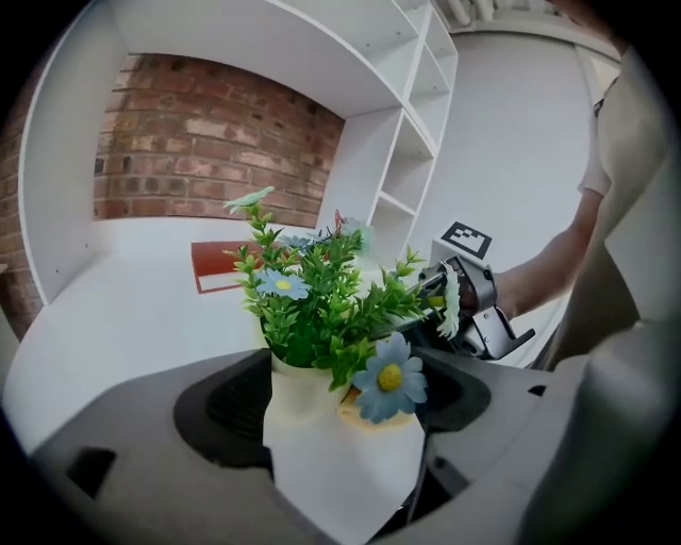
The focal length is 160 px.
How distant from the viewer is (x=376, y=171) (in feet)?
1.26

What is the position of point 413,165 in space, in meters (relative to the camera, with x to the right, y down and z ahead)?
(0.288, -0.426, 0.546)

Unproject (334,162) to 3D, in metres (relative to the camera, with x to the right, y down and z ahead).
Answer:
(-0.024, -0.378, 0.494)

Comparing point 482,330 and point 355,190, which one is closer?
point 482,330

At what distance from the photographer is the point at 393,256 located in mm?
654

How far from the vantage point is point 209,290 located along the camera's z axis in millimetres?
234

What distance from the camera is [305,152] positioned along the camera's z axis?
1.632ft

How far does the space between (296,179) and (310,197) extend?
92 millimetres

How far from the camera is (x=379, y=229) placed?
0.69 metres

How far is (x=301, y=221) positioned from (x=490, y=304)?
634 mm

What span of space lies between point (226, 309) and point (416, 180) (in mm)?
714

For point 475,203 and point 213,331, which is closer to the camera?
point 213,331

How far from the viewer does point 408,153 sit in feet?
1.77

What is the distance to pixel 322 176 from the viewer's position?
587 millimetres

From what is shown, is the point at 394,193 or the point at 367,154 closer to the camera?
the point at 367,154

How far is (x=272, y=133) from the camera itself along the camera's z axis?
0.40m

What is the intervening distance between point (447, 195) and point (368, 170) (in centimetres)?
57.5

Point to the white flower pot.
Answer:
(302,392)
